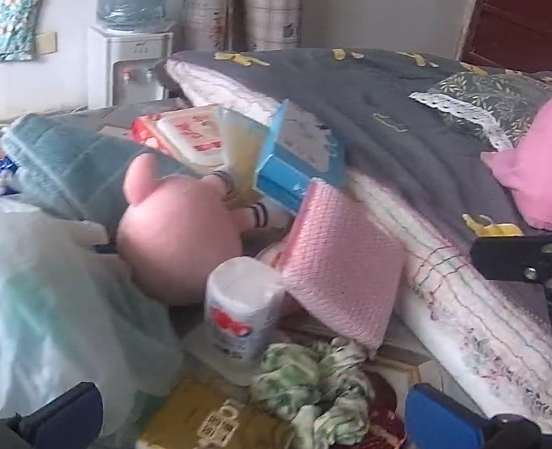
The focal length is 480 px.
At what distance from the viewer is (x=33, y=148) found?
29.6cm

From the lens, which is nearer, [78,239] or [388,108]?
[78,239]

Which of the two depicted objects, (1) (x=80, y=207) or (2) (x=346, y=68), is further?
(2) (x=346, y=68)

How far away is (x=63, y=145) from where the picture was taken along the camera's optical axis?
1.004ft

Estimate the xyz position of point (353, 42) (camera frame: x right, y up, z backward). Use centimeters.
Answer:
(40.9, 95.5, -239.4)

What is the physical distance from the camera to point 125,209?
32.7 centimetres

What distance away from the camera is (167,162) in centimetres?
36.1

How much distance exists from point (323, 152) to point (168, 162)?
13.2cm

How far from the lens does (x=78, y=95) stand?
6.035 ft

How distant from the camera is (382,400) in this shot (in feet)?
0.994

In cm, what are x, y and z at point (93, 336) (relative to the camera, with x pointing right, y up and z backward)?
(-8.4, -5.1, -20.8)

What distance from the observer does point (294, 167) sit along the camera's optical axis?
0.363 meters

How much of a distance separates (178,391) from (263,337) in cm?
6.8

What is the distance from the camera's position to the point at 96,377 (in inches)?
7.63

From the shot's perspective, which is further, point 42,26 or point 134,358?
point 42,26

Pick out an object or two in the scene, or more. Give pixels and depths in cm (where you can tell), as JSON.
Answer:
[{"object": "pink sponge cloth", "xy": [340, 261], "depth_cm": 30.6}, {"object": "blue tissue box", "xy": [288, 158], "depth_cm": 36.6}, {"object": "water dispenser", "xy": [131, 22]}, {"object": "teal towel", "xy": [69, 158], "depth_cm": 30.5}, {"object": "grey quilt", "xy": [379, 107], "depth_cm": 68.7}, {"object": "white quilted blanket", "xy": [475, 287]}]

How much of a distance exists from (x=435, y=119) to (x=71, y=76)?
1.576 metres

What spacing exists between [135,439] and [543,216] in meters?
0.476
